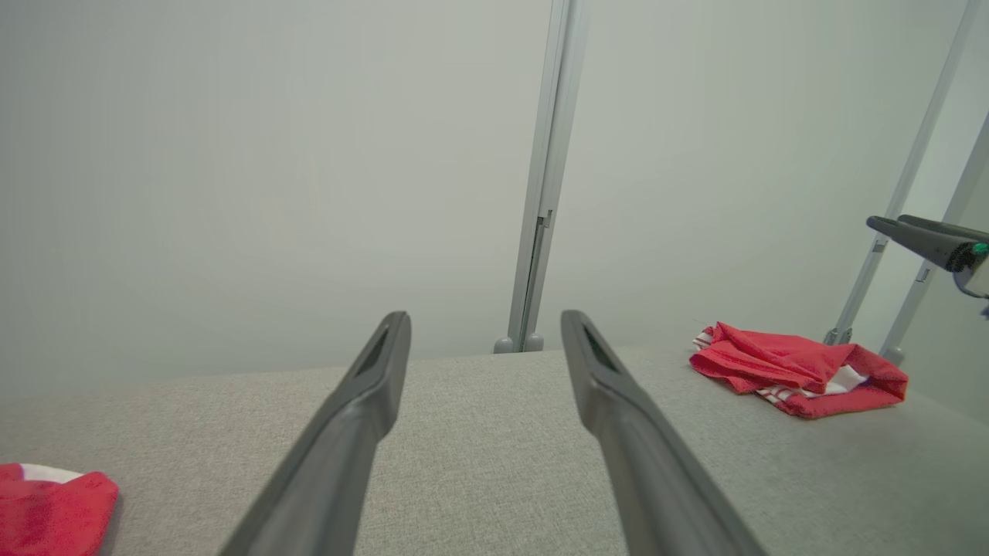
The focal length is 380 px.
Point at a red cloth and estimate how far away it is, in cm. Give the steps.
Position in the image: (753, 360)
Opposite edges: (690, 358), (905, 393)
Size in the image = √((905 - 690)² + (393 - 358)²) = 218 px
Physical size ≈ 25.0 cm
Distance from the camera = focal length · physical size / size in the image = 380 · 25.0 / 218 = 43.6 cm
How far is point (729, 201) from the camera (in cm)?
81.3
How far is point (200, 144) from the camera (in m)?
0.507
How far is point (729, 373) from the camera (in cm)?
42.6
